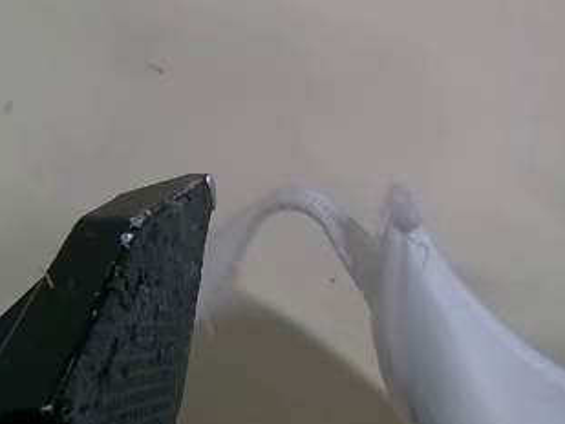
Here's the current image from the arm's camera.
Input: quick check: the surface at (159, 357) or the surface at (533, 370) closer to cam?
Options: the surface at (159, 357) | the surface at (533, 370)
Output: the surface at (159, 357)
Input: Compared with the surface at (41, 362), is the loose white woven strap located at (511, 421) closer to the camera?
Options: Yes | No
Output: No
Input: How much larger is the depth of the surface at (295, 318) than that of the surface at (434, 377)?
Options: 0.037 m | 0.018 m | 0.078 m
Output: 0.037 m
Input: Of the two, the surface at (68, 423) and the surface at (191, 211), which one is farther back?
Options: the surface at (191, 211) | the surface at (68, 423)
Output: the surface at (191, 211)
